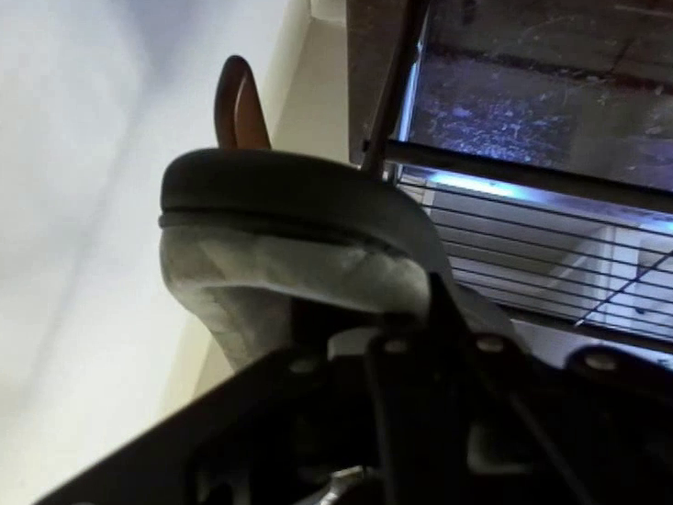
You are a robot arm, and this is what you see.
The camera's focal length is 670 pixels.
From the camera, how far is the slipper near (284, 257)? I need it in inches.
5.5
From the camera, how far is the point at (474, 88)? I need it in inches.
23.2
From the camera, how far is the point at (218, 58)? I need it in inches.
40.8
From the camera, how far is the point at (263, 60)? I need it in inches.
52.5
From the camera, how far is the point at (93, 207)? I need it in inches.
28.6
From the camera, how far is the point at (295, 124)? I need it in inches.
63.7
